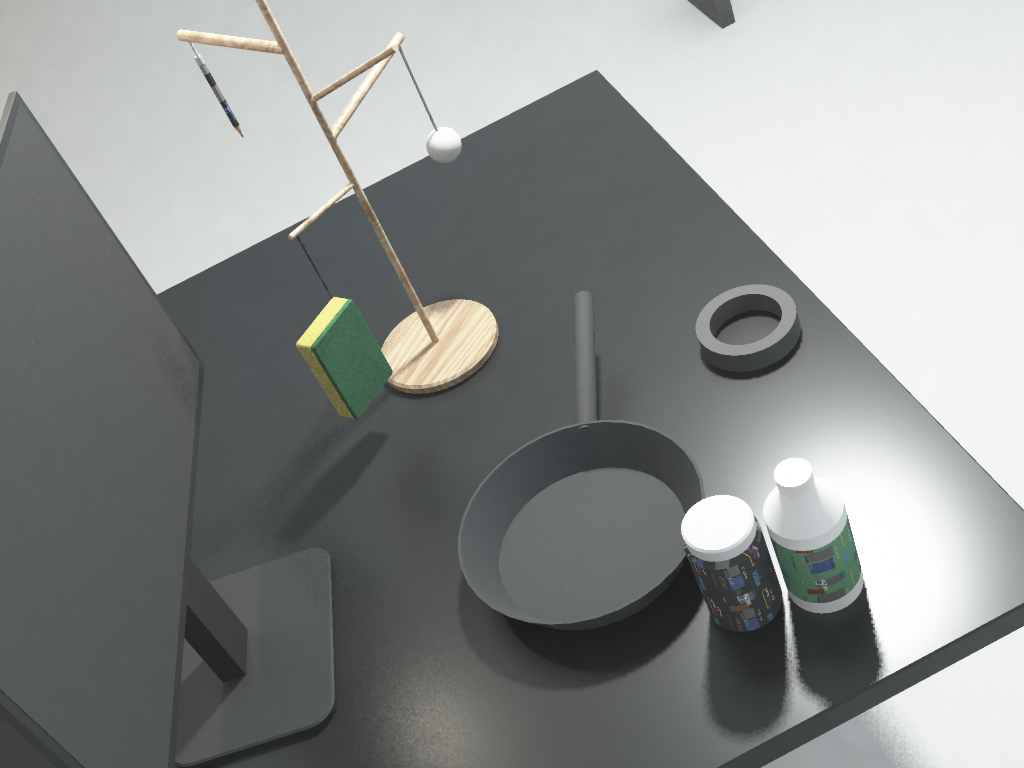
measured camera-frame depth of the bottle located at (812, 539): 1.07 m
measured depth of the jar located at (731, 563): 1.09 m
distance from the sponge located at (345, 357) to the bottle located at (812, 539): 0.54 m
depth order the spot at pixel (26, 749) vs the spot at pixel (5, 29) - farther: the spot at pixel (5, 29)
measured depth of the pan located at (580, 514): 1.30 m
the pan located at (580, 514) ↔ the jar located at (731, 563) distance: 0.25 m
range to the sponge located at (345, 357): 1.39 m
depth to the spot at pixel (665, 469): 1.29 m
